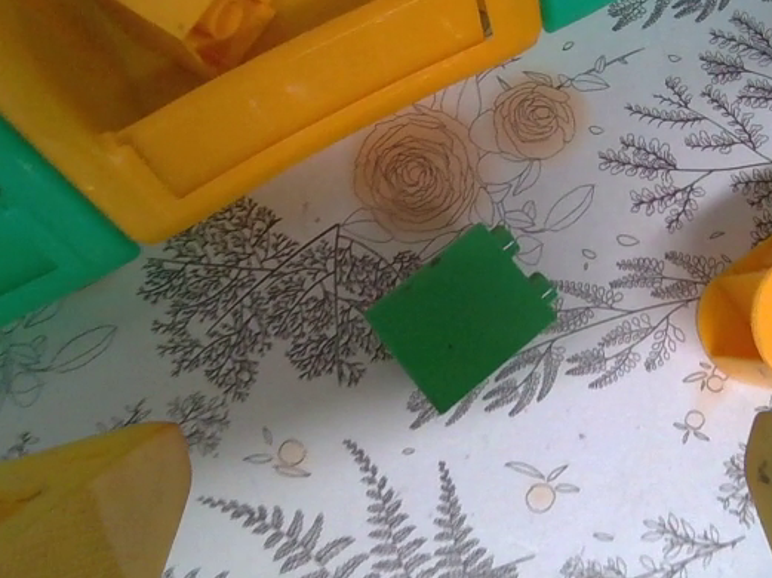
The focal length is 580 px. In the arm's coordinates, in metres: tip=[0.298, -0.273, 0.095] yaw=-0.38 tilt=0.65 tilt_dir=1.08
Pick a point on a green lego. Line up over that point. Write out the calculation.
Green lego: pixel (466, 314)
Spot straight below the gripper: (449, 414)
Offset right in the image ≈ 0.004 m
Offset up in the image ≈ 0.024 m
Image right, in the arm's axes = (cos(yaw), sin(yaw)) = (cos(-0.38), sin(-0.38)) = (0.929, -0.371)
Image up, in the arm's axes = (-sin(yaw), cos(yaw)) = (0.371, 0.929)
Move = offset right * image right + offset up * image up = 0.004 * (0.929, -0.371) + 0.024 * (0.371, 0.929) = (0.013, 0.021) m
Target = tip + move = (0.298, -0.273) + (0.013, 0.021) = (0.311, -0.252) m
Length of the move = sqrt(0.013^2 + 0.021^2) = 0.025 m
Lined up to begin with (within 0.02 m)? 0.025 >= 0.02, so no
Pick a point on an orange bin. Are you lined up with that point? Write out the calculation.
Orange bin: pixel (369, 33)
Spot straight below the gripper: (449, 414)
Offset right in the image ≈ -0.019 m
Offset up in the image ≈ 0.091 m
Image right, in the arm's axes = (cos(yaw), sin(yaw)) = (cos(-0.38), sin(-0.38)) = (0.929, -0.371)
Image up, in the arm's axes = (-sin(yaw), cos(yaw)) = (0.371, 0.929)
Move = offset right * image right + offset up * image up = -0.019 * (0.929, -0.371) + 0.091 * (0.371, 0.929) = (0.016, 0.092) m
Target = tip + move = (0.298, -0.273) + (0.016, 0.092) = (0.314, -0.181) m
Length of the move = sqrt(0.016^2 + 0.092^2) = 0.093 m
Lined up (within 0.02 m)? 0.093 >= 0.02, so no
